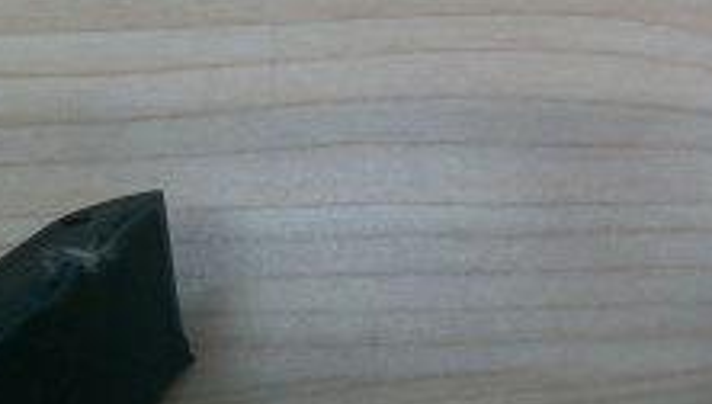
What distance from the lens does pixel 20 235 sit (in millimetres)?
113

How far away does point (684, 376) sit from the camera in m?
0.091

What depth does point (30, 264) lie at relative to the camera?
0.073 meters

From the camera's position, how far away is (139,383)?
0.081 metres

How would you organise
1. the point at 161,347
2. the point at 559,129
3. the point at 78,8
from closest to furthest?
the point at 161,347
the point at 559,129
the point at 78,8

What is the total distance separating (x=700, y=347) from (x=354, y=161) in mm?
59

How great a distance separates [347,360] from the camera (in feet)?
0.325

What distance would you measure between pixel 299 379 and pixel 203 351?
1.5 centimetres

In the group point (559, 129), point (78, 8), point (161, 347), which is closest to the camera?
point (161, 347)

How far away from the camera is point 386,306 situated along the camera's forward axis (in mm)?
101

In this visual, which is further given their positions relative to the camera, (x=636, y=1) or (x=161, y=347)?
(x=636, y=1)

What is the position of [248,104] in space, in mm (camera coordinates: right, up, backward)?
(-17, 16, -117)

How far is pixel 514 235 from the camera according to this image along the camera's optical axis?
0.103 metres

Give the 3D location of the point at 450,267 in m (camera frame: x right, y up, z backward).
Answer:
(0.014, -0.010, -0.102)

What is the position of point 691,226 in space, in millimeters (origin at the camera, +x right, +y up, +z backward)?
(51, -4, -100)

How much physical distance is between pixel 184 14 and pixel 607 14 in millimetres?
74

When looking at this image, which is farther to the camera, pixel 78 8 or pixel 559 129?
pixel 78 8

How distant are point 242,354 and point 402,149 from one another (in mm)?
39

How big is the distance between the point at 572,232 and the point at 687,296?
19 mm

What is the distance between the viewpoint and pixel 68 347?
0.070 m

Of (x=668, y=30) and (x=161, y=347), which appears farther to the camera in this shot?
(x=668, y=30)

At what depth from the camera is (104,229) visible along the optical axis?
3.11 inches

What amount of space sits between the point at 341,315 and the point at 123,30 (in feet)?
0.210
